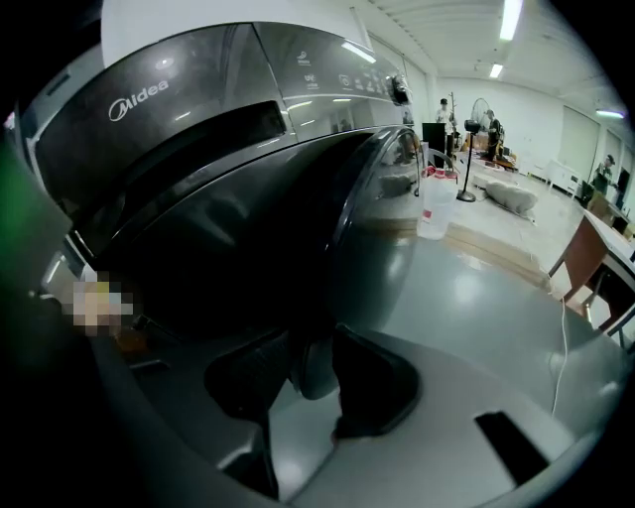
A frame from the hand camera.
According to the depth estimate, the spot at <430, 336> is 0.517 meters from the camera.
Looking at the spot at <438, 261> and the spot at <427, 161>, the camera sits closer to the spot at <438, 261>.
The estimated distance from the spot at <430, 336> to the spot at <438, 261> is 0.514 meters.
